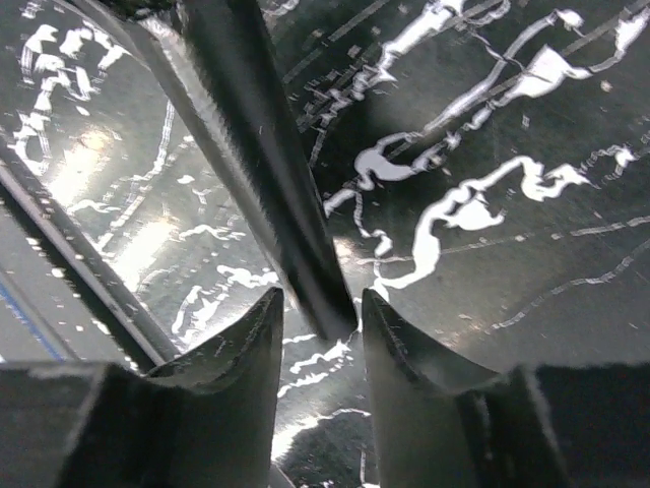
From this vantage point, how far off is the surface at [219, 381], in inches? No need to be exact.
3
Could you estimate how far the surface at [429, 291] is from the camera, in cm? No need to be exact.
20
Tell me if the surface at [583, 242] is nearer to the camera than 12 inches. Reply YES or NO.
YES.
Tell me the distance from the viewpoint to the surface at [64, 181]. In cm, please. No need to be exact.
25
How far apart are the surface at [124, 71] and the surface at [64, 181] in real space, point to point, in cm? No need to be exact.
9
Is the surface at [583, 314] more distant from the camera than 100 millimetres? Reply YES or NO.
YES.
